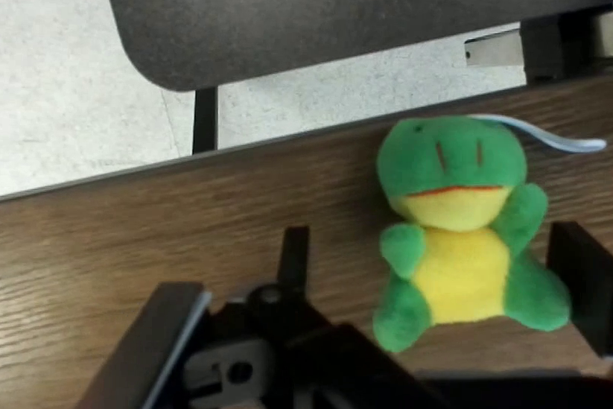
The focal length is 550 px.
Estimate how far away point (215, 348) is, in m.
0.103
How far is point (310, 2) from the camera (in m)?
0.152
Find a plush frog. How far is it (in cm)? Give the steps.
Pixel: (470, 276)
Opposite edges: (444, 117), (472, 320)
Size in the image = √((472 − 444)² + (320 − 117)²) = 205 px
Physical size ≈ 5.4 cm
Depth = focal length × physical size ÷ size in the image = 550 × 5.4 ÷ 205 = 14.5 cm
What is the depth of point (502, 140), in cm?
14.3
